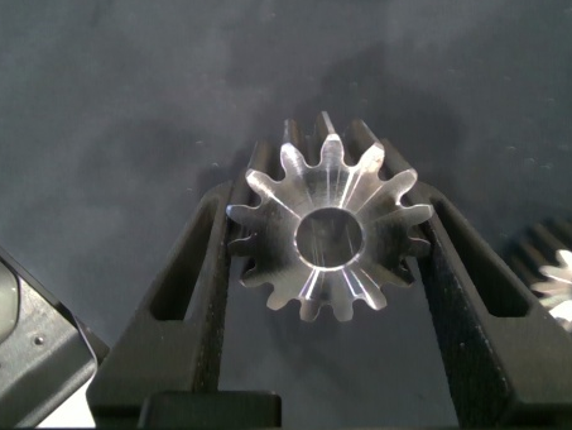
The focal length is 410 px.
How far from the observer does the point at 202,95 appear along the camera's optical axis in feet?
0.543

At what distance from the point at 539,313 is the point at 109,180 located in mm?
170

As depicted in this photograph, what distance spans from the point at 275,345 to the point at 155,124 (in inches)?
4.84

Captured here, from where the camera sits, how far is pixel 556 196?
0.167 metres

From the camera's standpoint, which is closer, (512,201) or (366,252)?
(366,252)

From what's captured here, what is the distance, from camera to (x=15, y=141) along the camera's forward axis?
181 millimetres

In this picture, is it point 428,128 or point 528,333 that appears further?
point 428,128

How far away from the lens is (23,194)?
0.626 feet

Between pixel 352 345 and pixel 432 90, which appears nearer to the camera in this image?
pixel 432 90

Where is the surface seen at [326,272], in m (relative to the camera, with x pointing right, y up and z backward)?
(0.010, -0.014, -0.100)

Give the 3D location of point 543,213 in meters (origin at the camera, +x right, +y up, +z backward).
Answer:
(0.107, 0.001, -0.170)

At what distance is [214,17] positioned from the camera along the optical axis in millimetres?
154

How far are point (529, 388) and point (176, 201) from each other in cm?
15.3

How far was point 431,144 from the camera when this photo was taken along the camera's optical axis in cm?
16.4

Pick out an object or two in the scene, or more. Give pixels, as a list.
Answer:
- larger gear (327, 232)

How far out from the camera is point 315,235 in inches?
3.90

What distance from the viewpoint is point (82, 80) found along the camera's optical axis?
0.168 m

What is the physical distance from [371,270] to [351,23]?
0.098 meters
